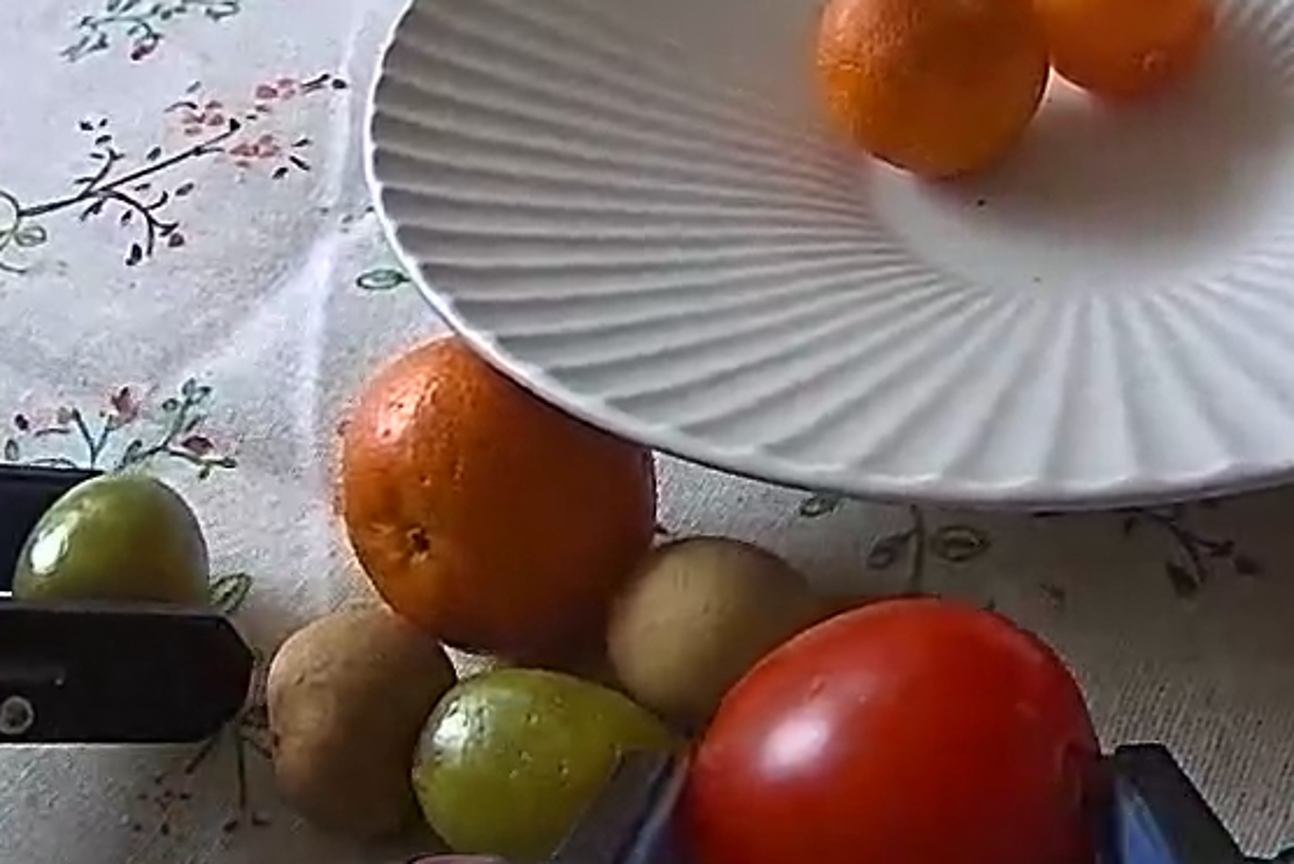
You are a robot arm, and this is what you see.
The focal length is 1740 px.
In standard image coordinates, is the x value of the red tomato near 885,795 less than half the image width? no
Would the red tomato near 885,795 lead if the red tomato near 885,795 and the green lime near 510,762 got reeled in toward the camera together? yes
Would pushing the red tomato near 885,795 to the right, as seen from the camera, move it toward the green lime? no
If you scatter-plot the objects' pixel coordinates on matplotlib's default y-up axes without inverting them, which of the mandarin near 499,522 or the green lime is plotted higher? the green lime
